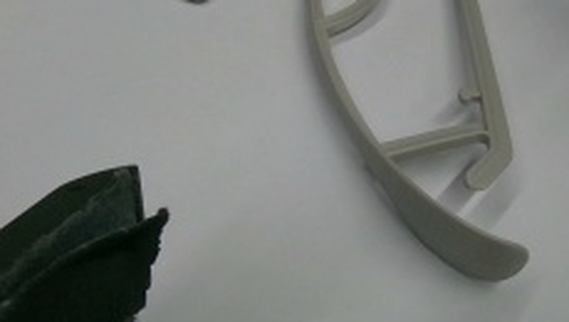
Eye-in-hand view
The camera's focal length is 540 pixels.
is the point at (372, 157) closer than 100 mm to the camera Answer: no
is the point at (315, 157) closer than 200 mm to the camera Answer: no
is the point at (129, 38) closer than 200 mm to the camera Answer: no
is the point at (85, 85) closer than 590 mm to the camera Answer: yes
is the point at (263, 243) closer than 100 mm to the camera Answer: no
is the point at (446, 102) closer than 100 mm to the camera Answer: no
